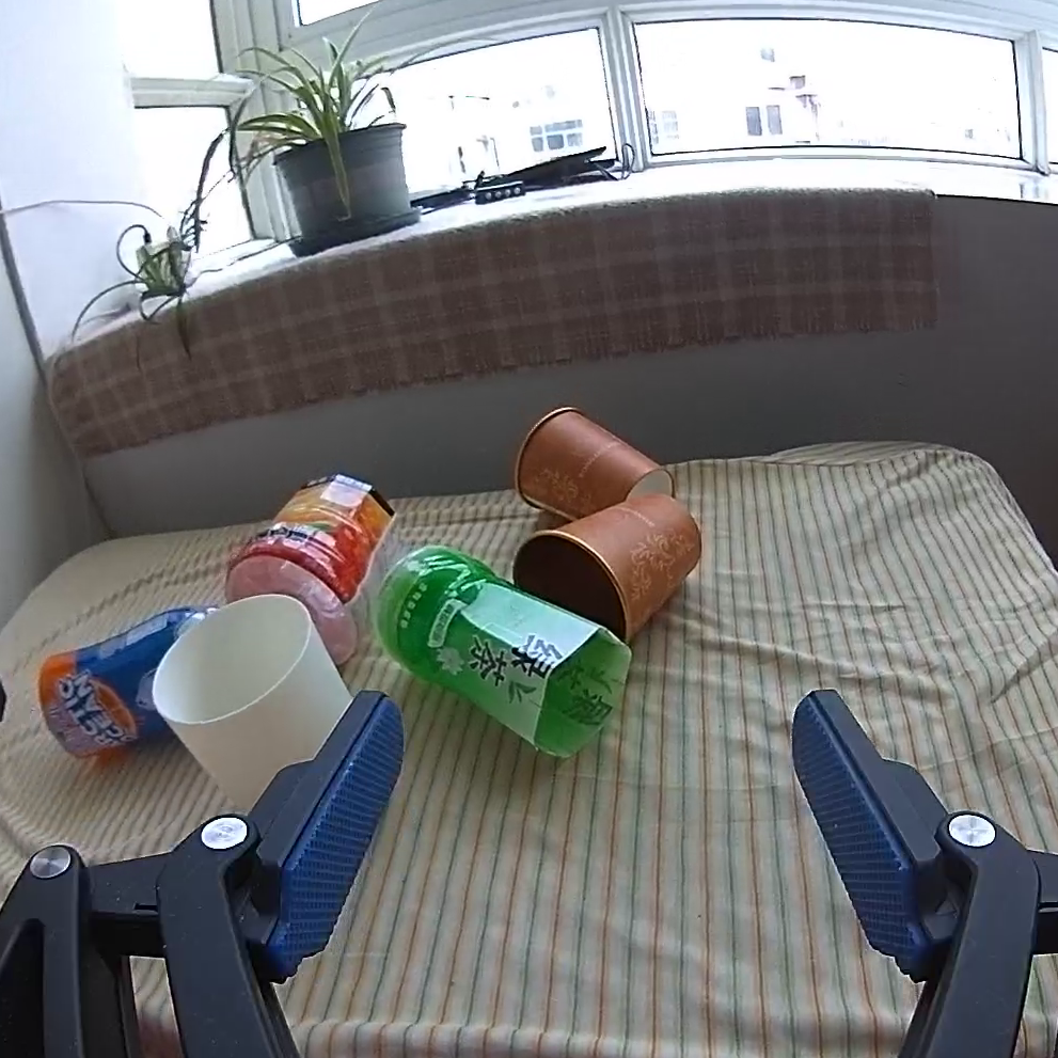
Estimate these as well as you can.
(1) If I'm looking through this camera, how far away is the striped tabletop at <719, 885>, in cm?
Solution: 22.1 cm
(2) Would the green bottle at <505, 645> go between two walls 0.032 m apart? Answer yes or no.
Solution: No
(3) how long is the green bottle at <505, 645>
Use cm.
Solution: 12.8 cm
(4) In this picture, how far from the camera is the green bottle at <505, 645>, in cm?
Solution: 26.9 cm
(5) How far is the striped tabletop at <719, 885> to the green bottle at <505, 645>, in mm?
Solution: 130 mm
